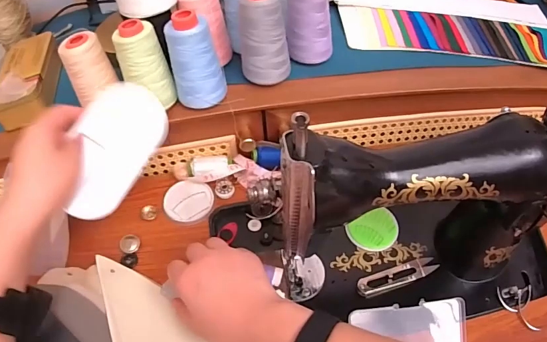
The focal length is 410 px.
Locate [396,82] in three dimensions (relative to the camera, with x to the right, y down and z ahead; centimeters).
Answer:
(15.0, -10.6, 46.9)

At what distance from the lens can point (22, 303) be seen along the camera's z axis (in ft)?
0.839

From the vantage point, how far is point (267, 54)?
44.1cm

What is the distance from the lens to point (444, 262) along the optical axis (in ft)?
1.404

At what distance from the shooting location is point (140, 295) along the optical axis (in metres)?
0.389

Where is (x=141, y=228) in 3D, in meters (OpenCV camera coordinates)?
(-0.154, 0.067, 0.458)

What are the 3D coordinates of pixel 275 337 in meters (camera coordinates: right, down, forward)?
(0.006, 0.124, 0.293)

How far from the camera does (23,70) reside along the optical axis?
0.453m

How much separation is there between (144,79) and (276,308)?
0.261 m

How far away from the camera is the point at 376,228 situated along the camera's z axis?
1.509 feet

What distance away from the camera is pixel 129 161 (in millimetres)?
366

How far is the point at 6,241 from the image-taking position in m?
0.247

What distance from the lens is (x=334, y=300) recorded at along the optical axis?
41.4cm
